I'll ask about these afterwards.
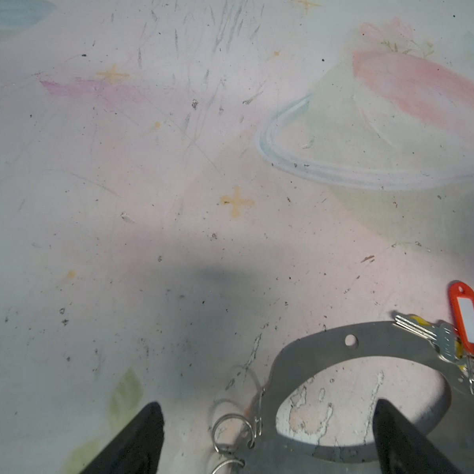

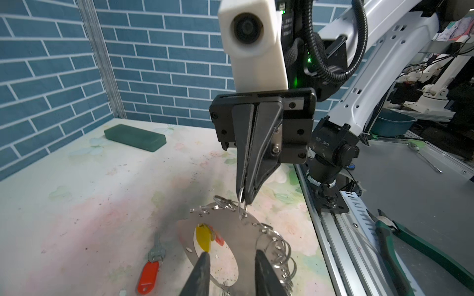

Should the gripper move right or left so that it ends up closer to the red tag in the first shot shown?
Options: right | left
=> right
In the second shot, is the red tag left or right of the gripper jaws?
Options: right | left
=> left
